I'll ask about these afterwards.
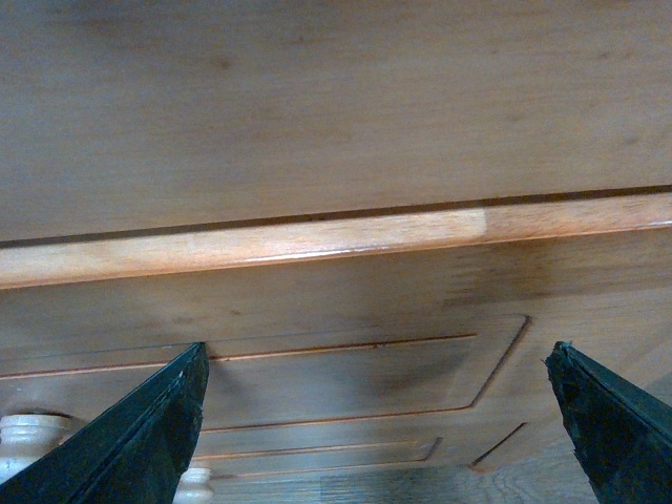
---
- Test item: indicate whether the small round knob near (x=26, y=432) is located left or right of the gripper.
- Left.
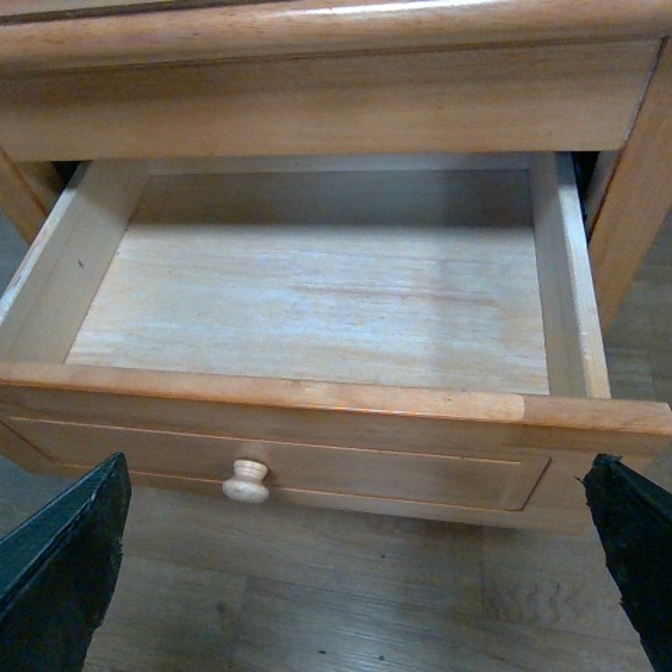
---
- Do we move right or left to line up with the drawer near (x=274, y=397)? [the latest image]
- Left.
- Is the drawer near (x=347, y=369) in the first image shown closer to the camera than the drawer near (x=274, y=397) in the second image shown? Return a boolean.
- True
